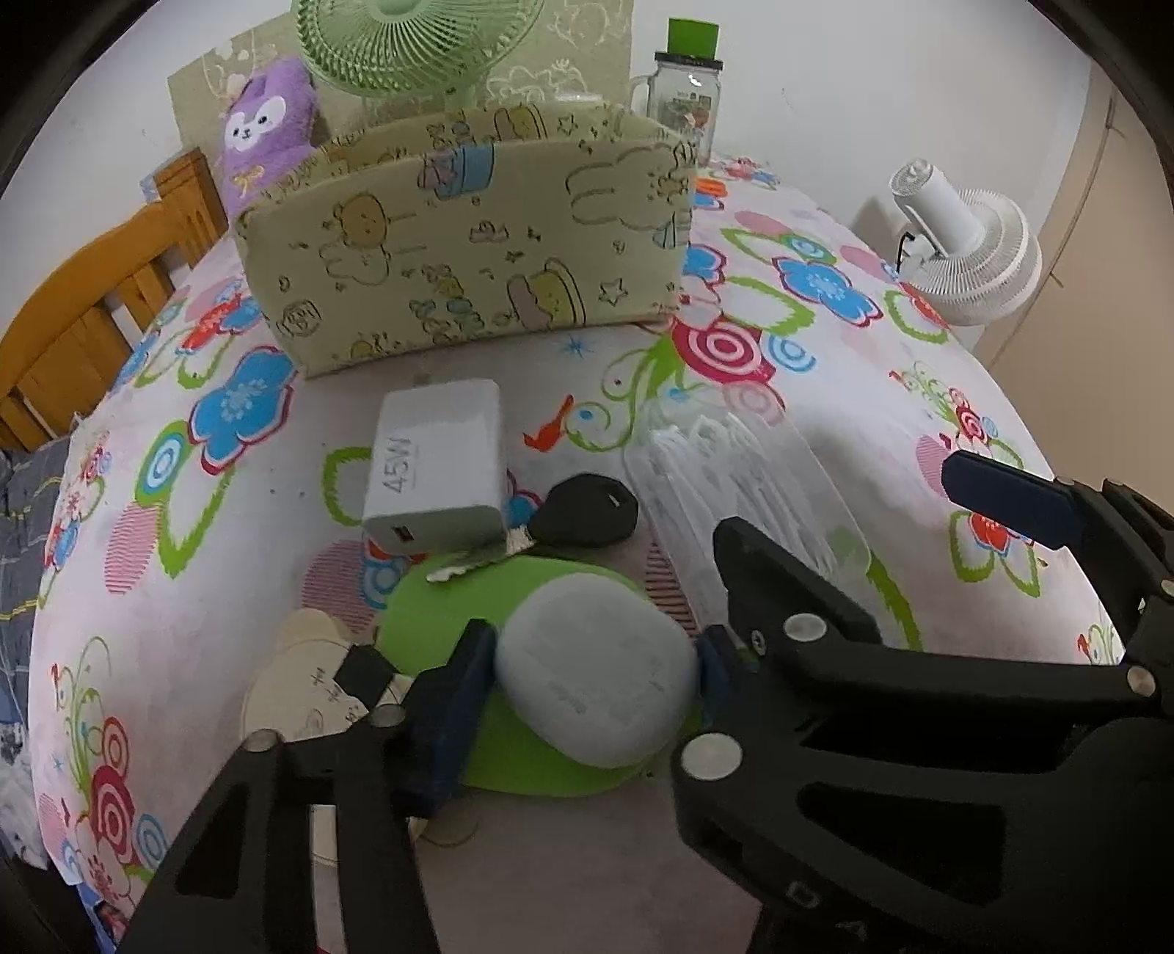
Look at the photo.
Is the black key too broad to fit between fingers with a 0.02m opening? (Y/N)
Y.

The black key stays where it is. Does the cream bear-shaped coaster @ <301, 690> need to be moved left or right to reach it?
Right.

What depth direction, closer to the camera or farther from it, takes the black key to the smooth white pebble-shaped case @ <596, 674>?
Closer.

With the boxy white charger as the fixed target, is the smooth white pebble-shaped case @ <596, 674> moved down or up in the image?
Up.

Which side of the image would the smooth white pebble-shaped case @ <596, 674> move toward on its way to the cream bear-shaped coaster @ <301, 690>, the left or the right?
Left.

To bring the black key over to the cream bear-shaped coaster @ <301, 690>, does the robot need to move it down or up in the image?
Down.

